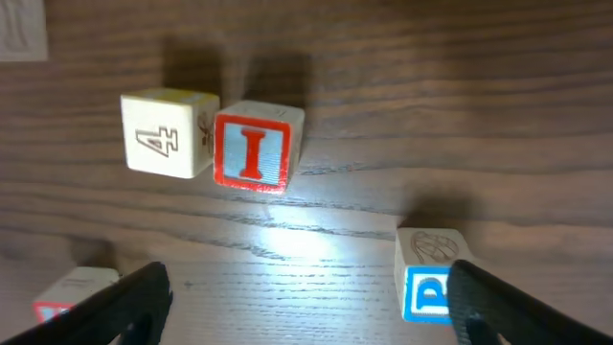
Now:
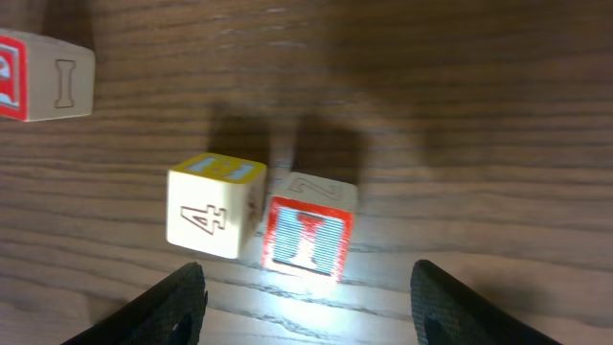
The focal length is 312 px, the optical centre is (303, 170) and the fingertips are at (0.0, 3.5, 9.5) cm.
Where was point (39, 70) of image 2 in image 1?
out of view
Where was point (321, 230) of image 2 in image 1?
[264, 143]
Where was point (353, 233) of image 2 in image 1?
[305, 156]
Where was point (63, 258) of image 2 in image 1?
[43, 204]
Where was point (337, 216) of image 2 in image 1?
[278, 128]
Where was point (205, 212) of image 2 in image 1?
[158, 135]
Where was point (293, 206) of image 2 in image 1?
[236, 122]
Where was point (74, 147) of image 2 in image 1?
[35, 92]
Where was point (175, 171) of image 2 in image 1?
[126, 96]
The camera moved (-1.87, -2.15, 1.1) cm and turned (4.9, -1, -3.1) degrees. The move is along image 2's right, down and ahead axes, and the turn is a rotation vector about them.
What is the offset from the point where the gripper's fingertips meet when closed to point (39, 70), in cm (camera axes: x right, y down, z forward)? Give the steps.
In image 1: out of view, so can't triangulate
Depth: about 11.7 cm
Right of the camera = (x - centre x) * depth / focal length = (39 - 303) * 11.7 / 312 = -9.9 cm
Down from the camera = (y - centre y) * depth / focal length = (70 - 170) * 11.7 / 312 = -3.8 cm
From the fingertips = (right, down, depth) - fingertips = (-9.9, -3.8, 11.7) - (0.0, 3.5, 9.5) = (-9.9, -7.3, 2.2) cm
Between the fingers? no
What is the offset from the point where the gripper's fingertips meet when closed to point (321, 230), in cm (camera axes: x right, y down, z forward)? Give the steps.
In image 1: (264, 143)
Lens distortion: small
Corrected for the turn = (264, 143) rotated by (-4.9, 1, 3.1) degrees = (270, 168)
Disparity in y = 168 - 230 = -62 px
Pixels from centre = 168 - 170 = -2 px
Depth = (focal length * move down - pixels from centre * move ahead) / disparity = (312 * (-2.15) - (-2) * 1.1) / (-62) = (-670.8 - (-2.2)) / (-62) = -668.6 / (-62) = 10.8 cm
Right of the camera = (x - centre x) * depth / focal length = (321 - 303) * 10.8 / 312 = 0.6 cm
Down from the camera = (y - centre y) * depth / focal length = (230 - 170) * 10.8 / 312 = 2.1 cm
From the fingertips = (right, down, depth) - fingertips = (0.6, 2.1, 10.8) - (0.0, 3.5, 9.5) = (0.6, -1.4, 1.3) cm
Between the fingers? no
